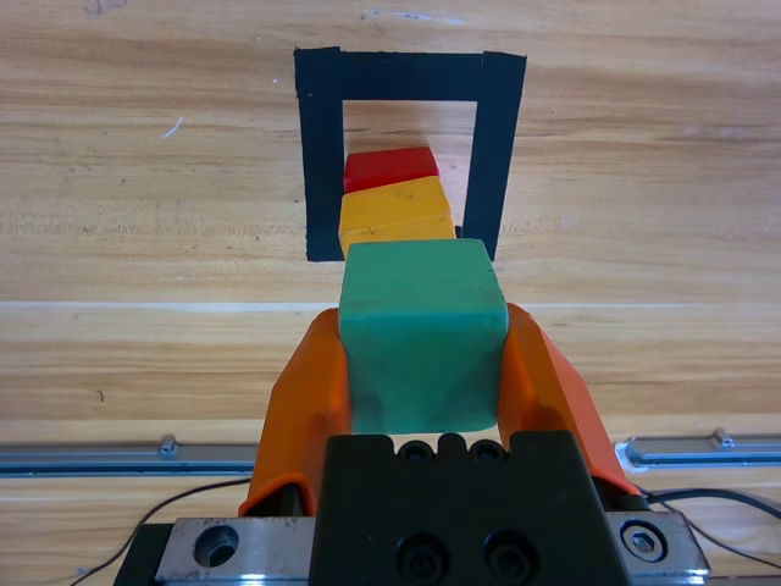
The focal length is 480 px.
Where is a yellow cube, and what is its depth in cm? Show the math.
Position in the image: (408, 210)
Endpoints: (339, 225), (448, 206)
Span in pixels = sqrt((448 - 339)^2 + (225 - 206)^2) = 111 px
Real span: about 3.9 cm
Distance from the camera = focal length * real span / span in pixels = 480 * 3.9 / 111 = 16.9 cm
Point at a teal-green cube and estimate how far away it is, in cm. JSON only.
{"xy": [421, 305], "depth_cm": 11.6}
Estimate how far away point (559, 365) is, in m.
0.107
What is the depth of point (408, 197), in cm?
18.0
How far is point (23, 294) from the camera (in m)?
0.264
